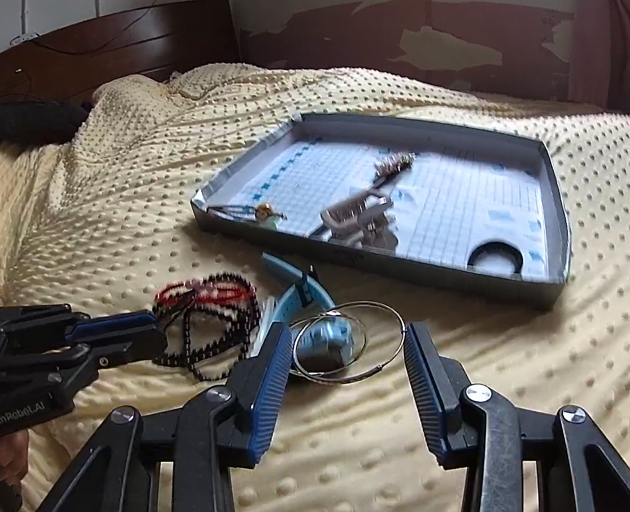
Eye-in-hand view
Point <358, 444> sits 14.9 centimetres from the camera.
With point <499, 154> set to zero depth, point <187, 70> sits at 86.2 centimetres.
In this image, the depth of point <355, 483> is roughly 13.2 centimetres.
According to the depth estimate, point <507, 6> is 69.4 centimetres from the camera.
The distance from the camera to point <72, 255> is 30.6 centimetres.
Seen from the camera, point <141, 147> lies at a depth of 49.0 centimetres.
